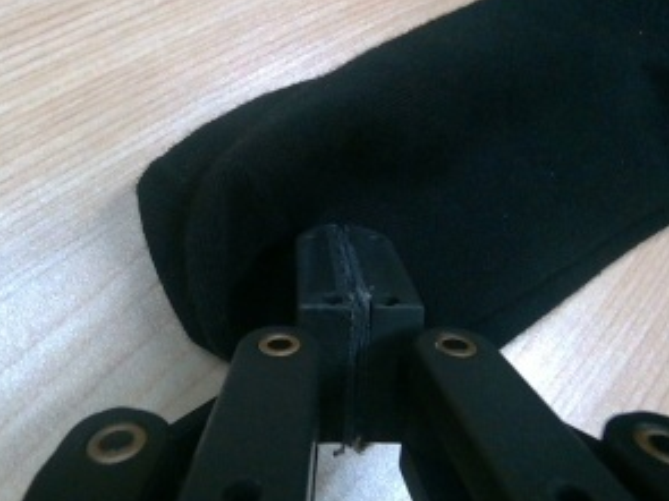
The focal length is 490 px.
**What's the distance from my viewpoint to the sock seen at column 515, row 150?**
The depth is 13.8 cm.

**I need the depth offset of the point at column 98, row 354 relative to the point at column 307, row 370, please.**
I'd say 3.2 cm.

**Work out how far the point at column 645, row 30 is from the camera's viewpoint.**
Close to 16.5 cm.

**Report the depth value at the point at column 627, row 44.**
The depth is 16.1 cm.

